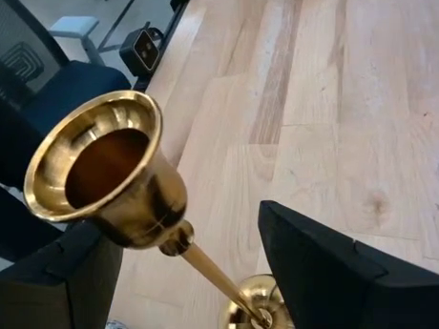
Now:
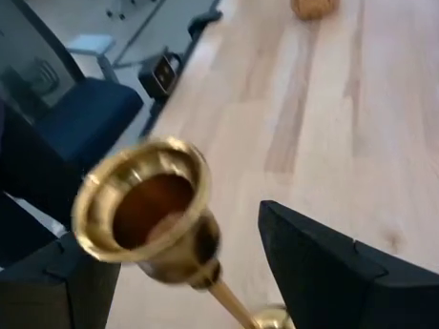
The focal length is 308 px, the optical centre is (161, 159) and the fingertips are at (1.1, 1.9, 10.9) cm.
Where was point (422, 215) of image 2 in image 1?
[406, 179]
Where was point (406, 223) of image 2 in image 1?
[390, 189]
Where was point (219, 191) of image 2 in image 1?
[204, 166]
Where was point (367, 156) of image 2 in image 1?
[353, 124]
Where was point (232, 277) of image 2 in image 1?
[216, 250]
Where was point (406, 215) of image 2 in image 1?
[391, 181]
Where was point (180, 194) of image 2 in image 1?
[135, 149]
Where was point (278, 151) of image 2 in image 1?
[263, 123]
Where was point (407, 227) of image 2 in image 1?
[392, 192]
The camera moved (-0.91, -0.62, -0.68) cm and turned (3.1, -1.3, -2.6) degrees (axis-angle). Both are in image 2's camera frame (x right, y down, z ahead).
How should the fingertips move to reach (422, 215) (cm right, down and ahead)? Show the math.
In image 1: (406, 179)
Lens distortion: small
Corrected for the turn = (406, 179) rotated by (-3.1, 1.3, 2.6) degrees = (418, 208)
Parallax in y = 208 - 215 = -7 px, too small to triangulate
Depth by eye ≈ 21.2 cm
Right of the camera ≈ 18.2 cm
Down from the camera ≈ 3.9 cm
From the fingertips = (right, down, depth) - fingertips = (18.2, 3.9, 21.2) - (1.1, 1.9, 10.9) = (17.1, 2.0, 10.3) cm
Between the fingers? no
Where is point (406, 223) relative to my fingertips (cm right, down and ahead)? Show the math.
In image 1: (390, 189)
Lens distortion: small
Corrected for the turn = (390, 189) rotated by (-3.1, 1.3, 2.6) degrees = (401, 217)
Parallax in y = 217 - 223 = -6 px, too small to triangulate
Depth by eye ≈ 21.3 cm
Right of the camera ≈ 17.2 cm
Down from the camera ≈ 4.5 cm
From the fingertips = (right, down, depth) - fingertips = (17.2, 4.5, 21.3) - (1.1, 1.9, 10.9) = (16.1, 2.6, 10.4) cm
Between the fingers? no
